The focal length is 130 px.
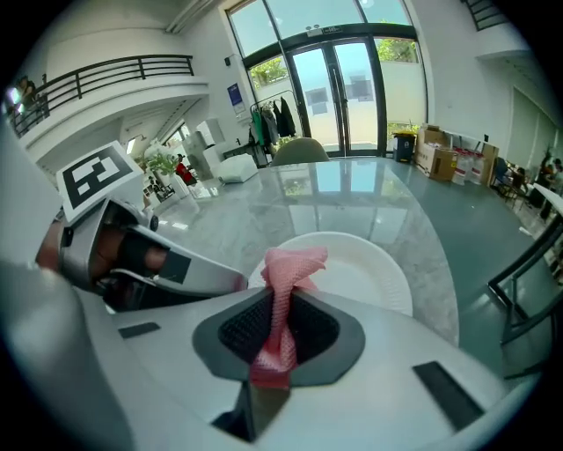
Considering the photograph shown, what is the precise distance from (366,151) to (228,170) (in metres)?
3.157

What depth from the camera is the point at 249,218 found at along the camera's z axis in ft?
0.791

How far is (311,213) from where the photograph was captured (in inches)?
8.17

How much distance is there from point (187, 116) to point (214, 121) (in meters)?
1.225

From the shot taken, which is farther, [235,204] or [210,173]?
[210,173]

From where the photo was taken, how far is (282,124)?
229.4 cm

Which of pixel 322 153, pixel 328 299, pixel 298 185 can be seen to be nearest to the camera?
pixel 328 299

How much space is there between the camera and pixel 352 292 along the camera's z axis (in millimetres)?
107

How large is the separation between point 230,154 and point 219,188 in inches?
129.64

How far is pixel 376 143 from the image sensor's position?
2.240 metres

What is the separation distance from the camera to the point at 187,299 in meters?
0.078

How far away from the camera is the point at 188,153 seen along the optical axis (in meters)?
3.304

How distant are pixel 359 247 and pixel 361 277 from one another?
0.103 ft

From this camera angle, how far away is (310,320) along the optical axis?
73 mm

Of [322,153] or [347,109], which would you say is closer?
[322,153]

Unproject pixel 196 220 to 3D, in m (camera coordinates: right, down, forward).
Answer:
(-0.217, -0.005, 0.304)

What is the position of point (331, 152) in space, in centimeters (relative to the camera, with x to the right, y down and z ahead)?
(114.4, -161.3, 276.2)

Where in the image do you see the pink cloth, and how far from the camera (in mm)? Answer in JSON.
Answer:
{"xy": [288, 269], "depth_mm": 102}
